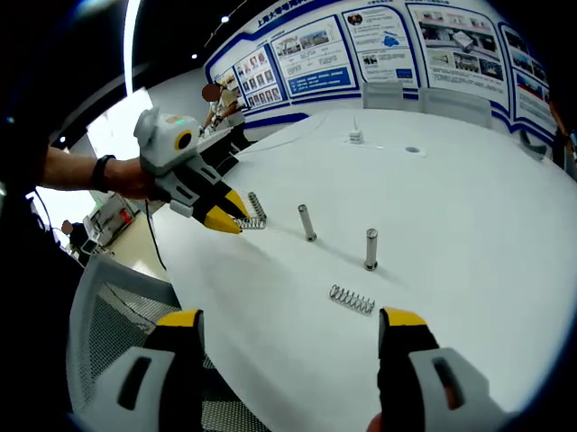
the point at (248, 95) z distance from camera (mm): 3013
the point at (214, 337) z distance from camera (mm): 194
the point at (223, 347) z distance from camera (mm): 181
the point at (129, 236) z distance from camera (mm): 2672
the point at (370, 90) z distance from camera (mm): 1496
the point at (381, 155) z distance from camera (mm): 420
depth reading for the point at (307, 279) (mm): 230
